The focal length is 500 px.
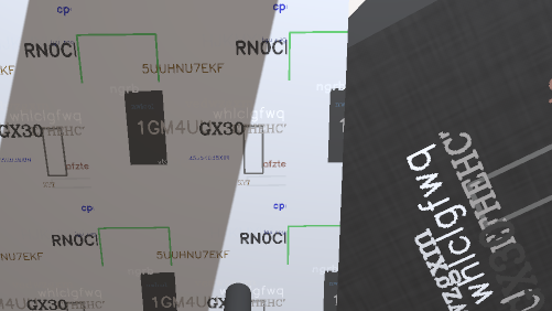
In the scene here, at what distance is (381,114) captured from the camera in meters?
0.226

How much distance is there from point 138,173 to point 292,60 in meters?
0.087

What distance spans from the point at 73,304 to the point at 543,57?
247 mm

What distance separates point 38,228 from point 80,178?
0.113 feet

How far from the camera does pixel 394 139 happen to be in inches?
9.05

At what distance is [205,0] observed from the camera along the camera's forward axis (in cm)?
20.7

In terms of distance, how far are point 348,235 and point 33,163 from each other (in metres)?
0.150

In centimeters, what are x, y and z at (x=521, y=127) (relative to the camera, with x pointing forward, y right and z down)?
(23.0, 11.0, -1.3)

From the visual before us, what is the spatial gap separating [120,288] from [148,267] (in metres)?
0.018

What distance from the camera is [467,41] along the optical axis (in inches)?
8.55

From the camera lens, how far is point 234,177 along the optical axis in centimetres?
23.2

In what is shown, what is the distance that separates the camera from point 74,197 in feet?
0.762

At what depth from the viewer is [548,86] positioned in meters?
0.225

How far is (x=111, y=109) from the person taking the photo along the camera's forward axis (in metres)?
0.220

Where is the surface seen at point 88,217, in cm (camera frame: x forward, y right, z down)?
(23.6, -8.8, 2.9)

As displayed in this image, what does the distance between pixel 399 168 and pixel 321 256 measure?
0.057 metres

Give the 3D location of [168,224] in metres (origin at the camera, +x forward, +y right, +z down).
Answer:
(0.238, -0.051, 0.033)

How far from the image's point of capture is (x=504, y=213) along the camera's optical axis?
9.59 inches
